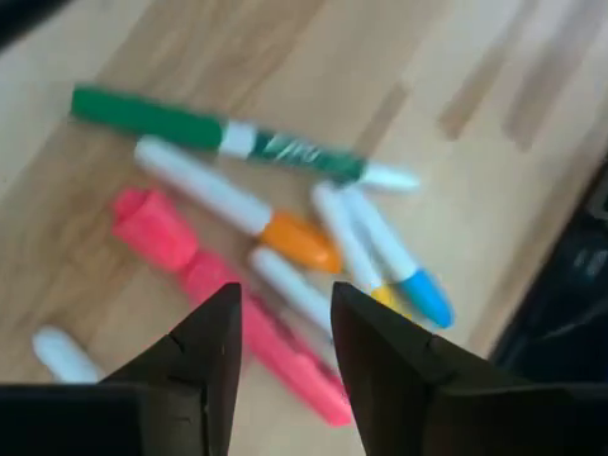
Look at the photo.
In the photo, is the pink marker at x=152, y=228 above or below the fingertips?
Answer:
The pink marker at x=152, y=228 appears above the fingertips in the photo.
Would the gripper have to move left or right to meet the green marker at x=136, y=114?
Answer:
For the green marker at x=136, y=114, it's left.
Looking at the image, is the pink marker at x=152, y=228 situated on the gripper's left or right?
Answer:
Left for the pink marker at x=152, y=228.
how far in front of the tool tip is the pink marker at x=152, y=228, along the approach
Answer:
Still 2.3 cm.
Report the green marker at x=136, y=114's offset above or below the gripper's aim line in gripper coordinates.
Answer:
The gripper should go 4.6 cm up.
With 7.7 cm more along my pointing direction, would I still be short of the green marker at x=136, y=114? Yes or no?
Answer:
no
